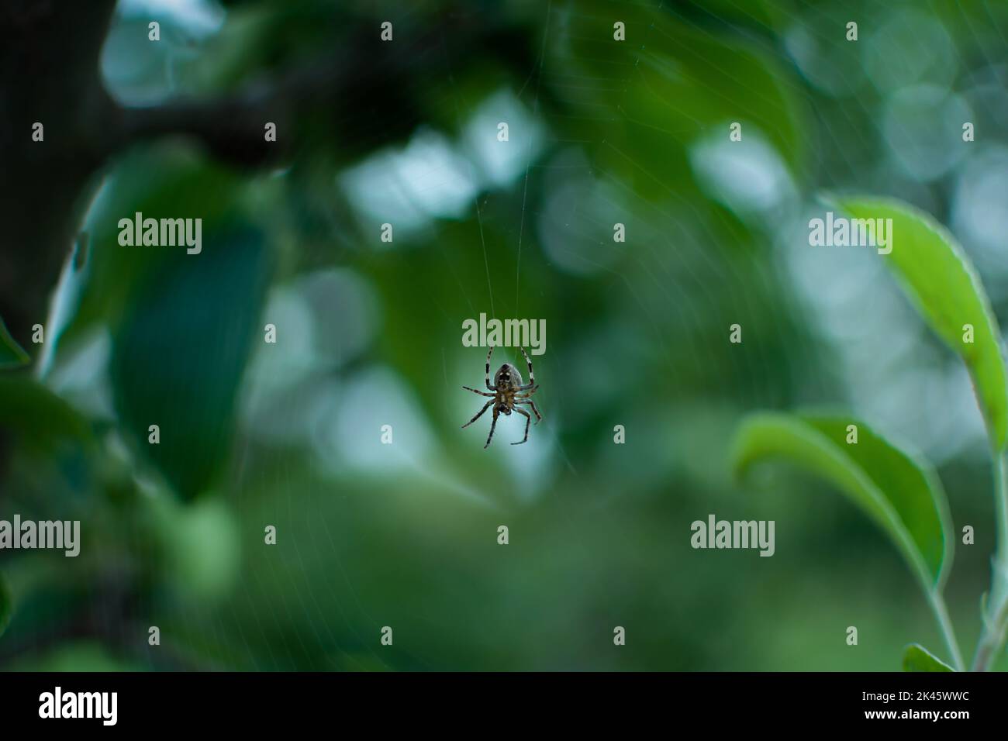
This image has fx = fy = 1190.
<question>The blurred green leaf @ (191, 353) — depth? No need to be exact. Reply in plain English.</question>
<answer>319 mm or so.</answer>
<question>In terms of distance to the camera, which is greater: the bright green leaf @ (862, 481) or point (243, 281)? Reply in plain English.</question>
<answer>Point (243, 281) sits farther back.</answer>
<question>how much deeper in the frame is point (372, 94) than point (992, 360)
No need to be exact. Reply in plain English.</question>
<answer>By about 113 mm.</answer>
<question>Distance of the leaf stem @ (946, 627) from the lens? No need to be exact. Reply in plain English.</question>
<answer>Looks like 251 mm.</answer>
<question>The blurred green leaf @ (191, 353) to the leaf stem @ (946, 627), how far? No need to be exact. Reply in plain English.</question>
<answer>Around 199 mm, point to point.</answer>
